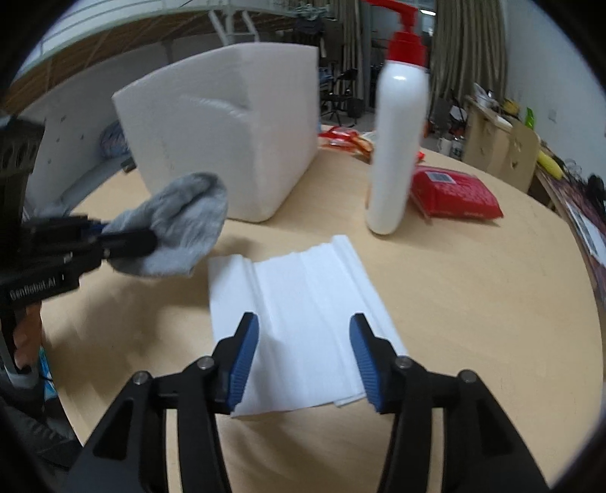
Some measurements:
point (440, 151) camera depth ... 196.8 centimetres
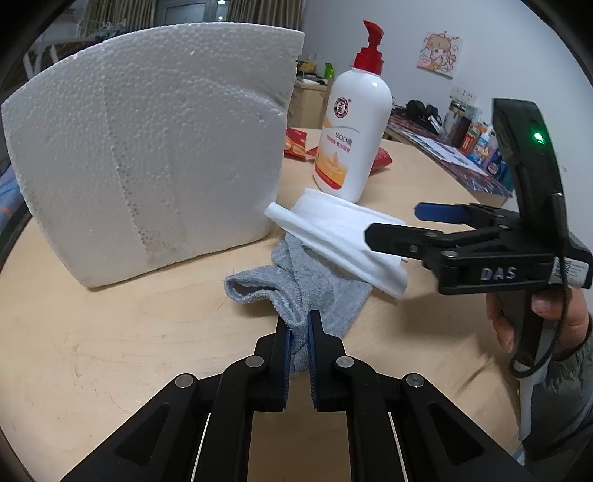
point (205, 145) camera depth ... 10.4 centimetres
